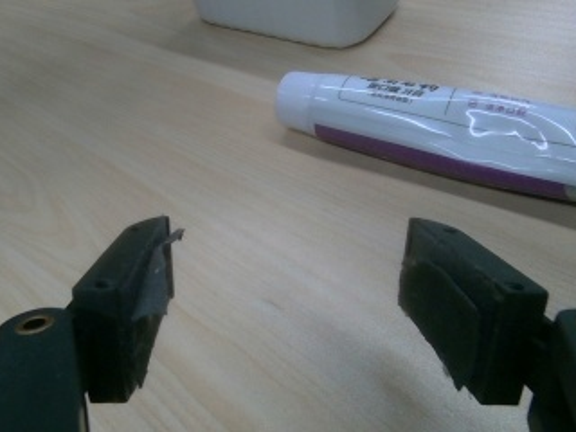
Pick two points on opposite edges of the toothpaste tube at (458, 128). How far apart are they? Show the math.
True size ~ 3.4 cm
Edge pixels: (450, 176), (466, 91)
Apparent size = sqrt((466 - 450)**2 + (176 - 91)**2) = 86 px
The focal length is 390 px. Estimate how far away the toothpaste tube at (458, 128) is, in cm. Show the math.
Depth = focal length * true size / apparent size = 390 * 3.4 / 86 = 15.4 cm
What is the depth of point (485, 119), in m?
0.148
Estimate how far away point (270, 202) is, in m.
0.182
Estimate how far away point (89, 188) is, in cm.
21.6
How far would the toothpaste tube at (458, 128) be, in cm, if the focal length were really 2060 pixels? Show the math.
Depth = focal length * true size / apparent size = 2060 * 3.4 / 86 = 81.4 cm
